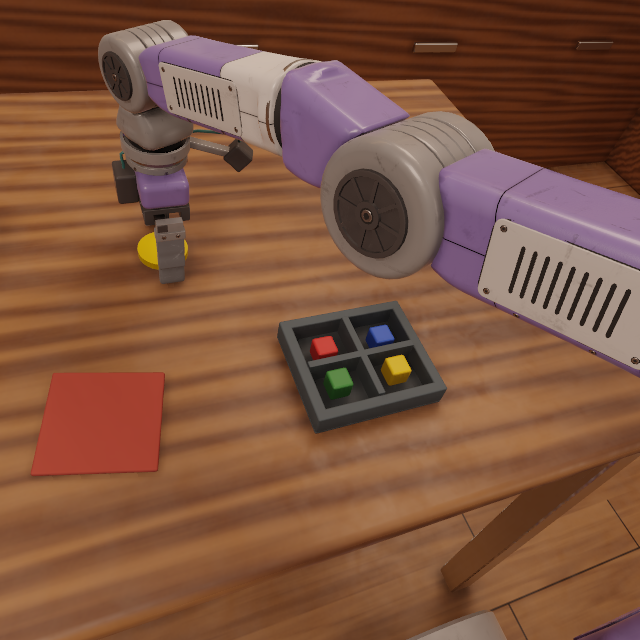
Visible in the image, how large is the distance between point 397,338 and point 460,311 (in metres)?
0.108

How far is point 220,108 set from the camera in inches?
17.20

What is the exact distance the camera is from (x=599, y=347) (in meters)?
0.300

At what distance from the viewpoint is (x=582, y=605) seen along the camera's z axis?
130.5 cm

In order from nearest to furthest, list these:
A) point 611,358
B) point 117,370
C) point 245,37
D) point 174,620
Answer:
point 611,358, point 117,370, point 174,620, point 245,37

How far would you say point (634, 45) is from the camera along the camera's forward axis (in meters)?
2.115

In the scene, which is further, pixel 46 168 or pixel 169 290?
pixel 46 168

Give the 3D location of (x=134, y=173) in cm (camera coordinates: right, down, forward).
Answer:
(-19.5, -15.4, 59.3)

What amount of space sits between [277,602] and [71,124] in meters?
1.008

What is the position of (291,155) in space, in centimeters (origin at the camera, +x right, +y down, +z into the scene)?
(-2.0, -11.7, 40.1)

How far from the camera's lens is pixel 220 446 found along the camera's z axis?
55.1 cm

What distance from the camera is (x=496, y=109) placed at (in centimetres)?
211.8

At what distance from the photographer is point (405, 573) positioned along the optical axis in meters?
1.287

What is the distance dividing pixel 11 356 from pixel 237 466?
10.28 inches

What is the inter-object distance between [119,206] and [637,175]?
243.0 cm

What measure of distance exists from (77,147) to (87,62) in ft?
2.759

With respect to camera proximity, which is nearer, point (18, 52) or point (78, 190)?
point (78, 190)

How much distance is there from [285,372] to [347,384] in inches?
2.91

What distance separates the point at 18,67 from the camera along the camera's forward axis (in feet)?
4.701

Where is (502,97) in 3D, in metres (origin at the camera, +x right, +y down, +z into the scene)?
(0.675, -0.823, 2.083)

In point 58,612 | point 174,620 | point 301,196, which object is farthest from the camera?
point 174,620

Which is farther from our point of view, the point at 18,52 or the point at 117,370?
the point at 18,52

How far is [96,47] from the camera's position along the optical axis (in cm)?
146.1
